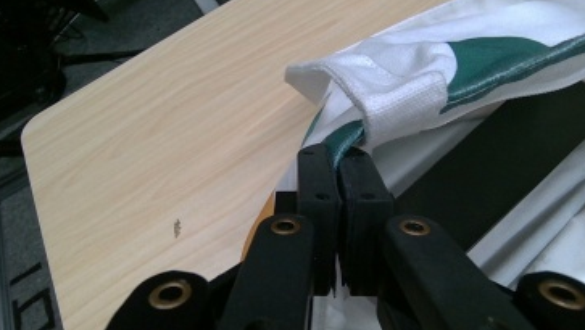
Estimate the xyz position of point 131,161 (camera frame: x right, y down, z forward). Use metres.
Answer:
(-0.151, -0.003, 0.334)

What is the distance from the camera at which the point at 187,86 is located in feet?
1.192

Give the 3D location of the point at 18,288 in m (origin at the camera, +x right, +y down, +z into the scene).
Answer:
(-0.799, 0.363, 1.041)

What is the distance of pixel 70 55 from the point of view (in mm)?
1492

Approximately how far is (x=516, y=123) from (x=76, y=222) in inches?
13.91

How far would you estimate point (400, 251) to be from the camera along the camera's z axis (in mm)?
68

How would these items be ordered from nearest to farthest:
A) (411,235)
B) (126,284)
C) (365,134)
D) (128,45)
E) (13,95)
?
(411,235) < (365,134) < (126,284) < (13,95) < (128,45)

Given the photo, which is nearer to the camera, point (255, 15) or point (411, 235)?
point (411, 235)

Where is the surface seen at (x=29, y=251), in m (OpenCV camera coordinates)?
(-0.797, 0.265, 1.083)

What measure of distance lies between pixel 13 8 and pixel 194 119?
5.549ft

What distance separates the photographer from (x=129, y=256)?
0.946ft

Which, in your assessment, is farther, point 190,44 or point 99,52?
point 99,52

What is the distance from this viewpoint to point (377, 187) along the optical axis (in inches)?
3.53

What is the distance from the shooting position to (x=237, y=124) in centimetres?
32.6

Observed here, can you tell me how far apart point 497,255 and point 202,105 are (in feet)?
0.921

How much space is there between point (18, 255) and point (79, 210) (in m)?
1.029

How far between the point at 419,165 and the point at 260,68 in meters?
0.200

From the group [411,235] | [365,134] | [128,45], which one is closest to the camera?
[411,235]

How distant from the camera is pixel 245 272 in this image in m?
0.063

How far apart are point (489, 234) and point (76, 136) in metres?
0.386

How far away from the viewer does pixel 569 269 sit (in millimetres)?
200

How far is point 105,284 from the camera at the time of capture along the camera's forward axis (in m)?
0.282
